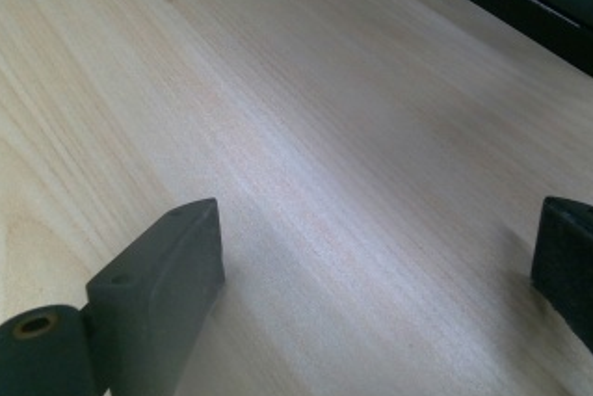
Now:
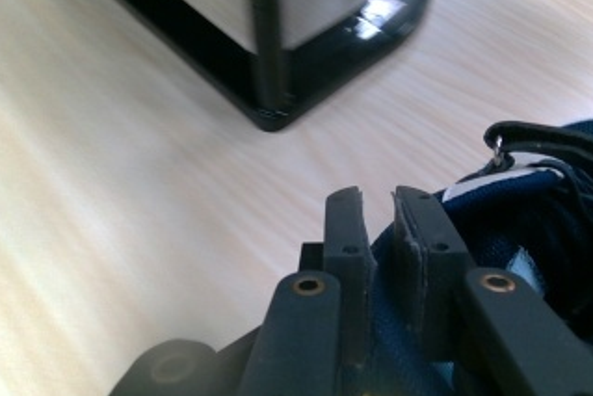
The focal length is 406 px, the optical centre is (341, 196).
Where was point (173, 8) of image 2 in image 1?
out of view
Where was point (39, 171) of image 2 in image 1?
[257, 134]
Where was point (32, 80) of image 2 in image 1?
[223, 3]
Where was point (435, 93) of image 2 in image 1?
out of view
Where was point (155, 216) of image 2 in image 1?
[465, 216]
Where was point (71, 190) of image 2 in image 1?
[313, 165]
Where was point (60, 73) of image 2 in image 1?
out of view
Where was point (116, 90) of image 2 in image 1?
[345, 15]
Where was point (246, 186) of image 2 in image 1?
out of view
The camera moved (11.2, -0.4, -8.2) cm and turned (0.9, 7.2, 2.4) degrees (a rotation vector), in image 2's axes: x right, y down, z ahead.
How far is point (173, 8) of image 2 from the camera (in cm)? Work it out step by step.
Same point in image 1: out of view, so can't triangulate
Depth by eye: about 26.2 cm
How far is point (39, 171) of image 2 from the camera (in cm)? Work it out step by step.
Same point in image 1: (257, 134)
Lens distortion: small
Corrected for the turn = (257, 134) rotated by (-0.9, -7.2, -2.4) degrees = (200, 143)
Disparity in x = 200 - 39 = 161 px
Pixels from centre = 200 - 341 = -141 px
Depth = (focal length * move right - pixels from centre * move ahead) / disparity = (406 * 11.2 - (-141) * (-8.2)) / 161 = (4547.2 - 1156.2) / 161 = 3391 / 161 = 21.1 cm
